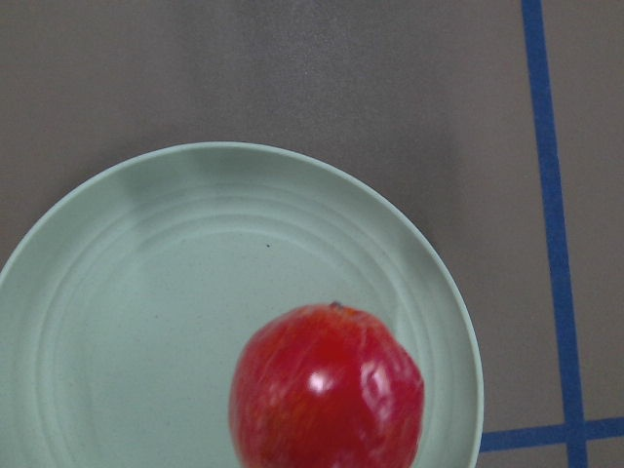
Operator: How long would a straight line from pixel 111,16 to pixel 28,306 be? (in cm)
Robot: Around 15 centimetres
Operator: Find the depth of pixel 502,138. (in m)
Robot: Around 0.22 metres
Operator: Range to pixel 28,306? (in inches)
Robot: Around 8 inches
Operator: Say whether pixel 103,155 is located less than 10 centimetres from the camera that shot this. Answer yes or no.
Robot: No
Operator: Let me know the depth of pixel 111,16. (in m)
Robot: Around 0.22 metres
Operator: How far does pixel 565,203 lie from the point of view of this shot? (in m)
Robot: Around 0.23 metres
